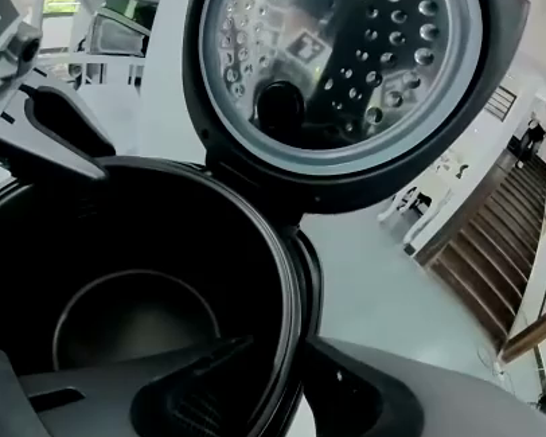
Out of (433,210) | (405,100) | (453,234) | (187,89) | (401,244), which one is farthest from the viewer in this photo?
(401,244)

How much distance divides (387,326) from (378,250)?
0.774m

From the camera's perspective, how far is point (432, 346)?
102.6cm

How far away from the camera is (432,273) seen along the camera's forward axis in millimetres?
1666

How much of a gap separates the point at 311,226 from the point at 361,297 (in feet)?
2.360

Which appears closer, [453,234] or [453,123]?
[453,123]

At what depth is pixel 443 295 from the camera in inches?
57.60

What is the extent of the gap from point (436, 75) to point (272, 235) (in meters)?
0.145

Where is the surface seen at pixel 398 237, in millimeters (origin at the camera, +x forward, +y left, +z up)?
(2020, -1393, -187)

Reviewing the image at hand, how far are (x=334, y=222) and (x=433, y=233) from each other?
940 millimetres

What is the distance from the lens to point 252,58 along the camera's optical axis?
153mm

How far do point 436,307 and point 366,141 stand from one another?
6.366 feet

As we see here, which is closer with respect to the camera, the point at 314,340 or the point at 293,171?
the point at 314,340

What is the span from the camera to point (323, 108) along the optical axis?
141 millimetres

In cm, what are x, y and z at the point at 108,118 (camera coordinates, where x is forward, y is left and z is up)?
(106.0, 106.1, 66.7)

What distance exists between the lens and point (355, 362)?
6.1cm

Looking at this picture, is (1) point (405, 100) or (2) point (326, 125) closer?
(1) point (405, 100)

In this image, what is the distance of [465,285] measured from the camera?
148.2 centimetres

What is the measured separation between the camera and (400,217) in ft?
8.006

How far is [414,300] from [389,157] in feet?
5.720

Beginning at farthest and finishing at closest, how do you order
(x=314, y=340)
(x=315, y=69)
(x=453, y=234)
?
(x=453, y=234) > (x=315, y=69) > (x=314, y=340)

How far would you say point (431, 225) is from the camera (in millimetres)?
1621

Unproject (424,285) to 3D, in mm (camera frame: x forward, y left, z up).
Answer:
(1500, -1365, -581)
